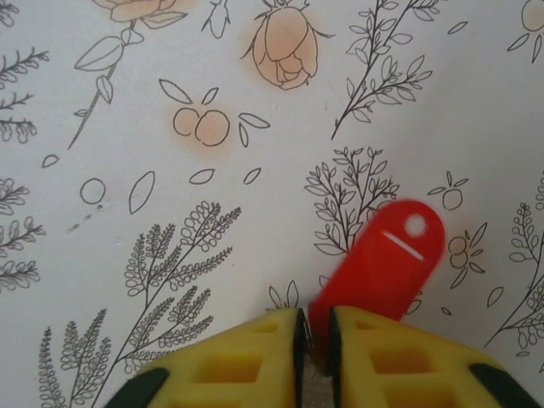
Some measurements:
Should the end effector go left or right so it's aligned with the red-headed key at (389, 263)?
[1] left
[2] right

2

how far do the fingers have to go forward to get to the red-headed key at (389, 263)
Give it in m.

0.008 meters.

